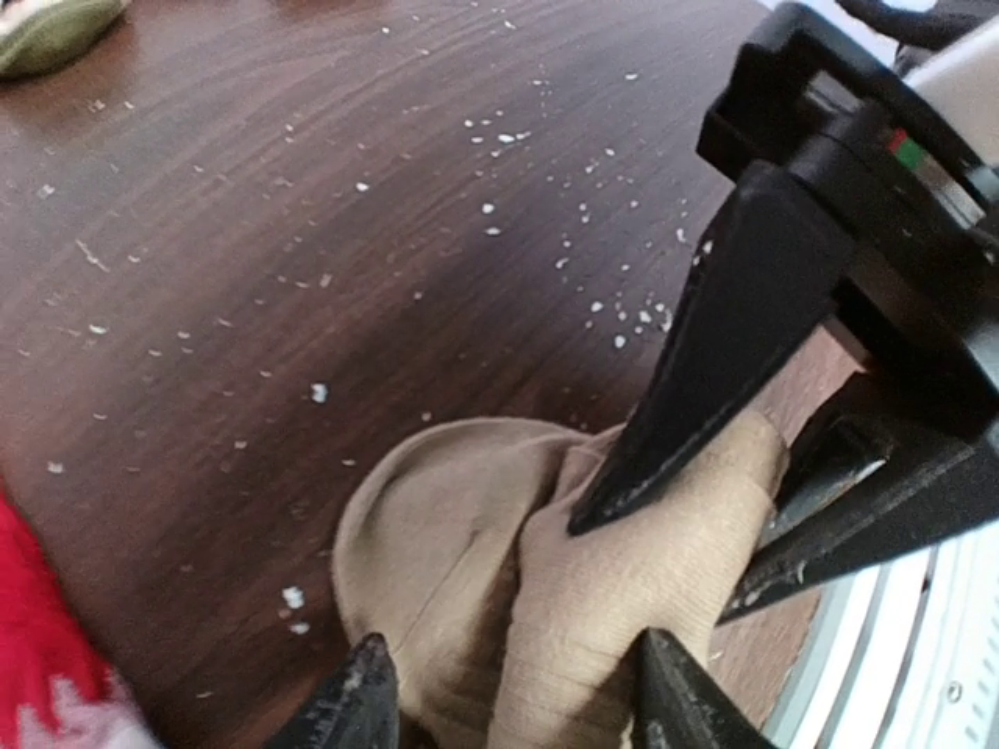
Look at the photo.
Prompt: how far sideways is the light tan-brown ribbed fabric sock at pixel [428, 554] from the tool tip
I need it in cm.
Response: 1.9 left

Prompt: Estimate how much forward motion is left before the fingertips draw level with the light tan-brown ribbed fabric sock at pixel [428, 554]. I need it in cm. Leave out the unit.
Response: 1.8

